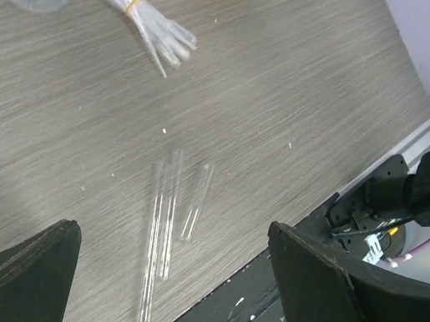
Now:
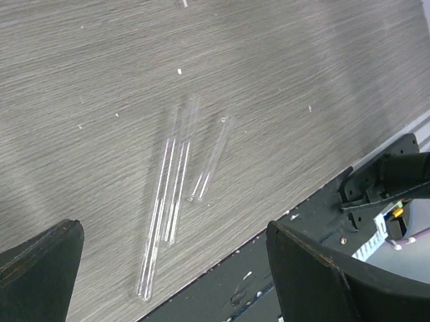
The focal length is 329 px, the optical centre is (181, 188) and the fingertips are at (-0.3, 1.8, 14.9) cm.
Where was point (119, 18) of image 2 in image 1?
[110, 96]
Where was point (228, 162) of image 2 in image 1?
[214, 202]
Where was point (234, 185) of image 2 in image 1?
[221, 222]
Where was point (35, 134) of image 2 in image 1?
[48, 198]
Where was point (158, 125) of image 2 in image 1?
[148, 179]
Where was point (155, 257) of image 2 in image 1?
[152, 290]
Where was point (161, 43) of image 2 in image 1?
[147, 110]
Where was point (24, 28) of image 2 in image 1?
[35, 117]
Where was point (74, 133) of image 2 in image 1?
[79, 194]
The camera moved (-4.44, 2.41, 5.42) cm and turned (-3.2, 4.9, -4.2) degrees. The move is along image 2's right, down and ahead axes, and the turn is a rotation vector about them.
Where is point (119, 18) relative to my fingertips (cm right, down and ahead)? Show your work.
In image 1: (110, 96)
Lens distortion: small
Corrected for the turn = (110, 96) rotated by (3.2, -4.9, 4.2) degrees = (86, 67)
Parallax in y = 67 - 18 = 49 px
Pixels from centre = 67 - 188 = -121 px
Depth = (focal length * move down - pixels from centre * move ahead) / parallax = (329 * 2.41 - (-121) * 5.42) / 49 = (792.89 - (-655.82)) / 49 = 1448.71 / 49 = 29.6 cm
Right of the camera ~ -5.6 cm
Down from the camera ~ -15.5 cm
Offset = (right, down, depth) - fingertips = (-5.6, -15.5, 29.6) - (-0.3, 1.8, 14.9) = (-5.3, -17.3, 14.7) cm
Between the fingers? no
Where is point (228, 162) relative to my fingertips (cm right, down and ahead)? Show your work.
In image 1: (214, 202)
Lens distortion: small
Corrected for the turn = (214, 202) rotated by (3.2, -4.9, 4.2) degrees = (185, 185)
Parallax in x = 185 - 228 = -43 px
Pixels from centre = 185 - 181 = 4 px
Depth = (focal length * move right - pixels from centre * move ahead) / parallax = (329 * (-4.44) - 4 * 5.42) / (-43) = (-1460.76 - 21.68) / (-43) = -1482.44 / (-43) = 34.5 cm
Right of the camera = (x - centre x) * depth / focal length = (228 - 181) * 34.5 / 329 = 4.9 cm
Down from the camera = (y - centre y) * depth / focal length = (162 - 188) * 34.5 / 329 = -2.7 cm
Offset = (right, down, depth) - fingertips = (4.9, -2.7, 34.5) - (-0.3, 1.8, 14.9) = (5.2, -4.5, 19.6) cm
Between the fingers? no
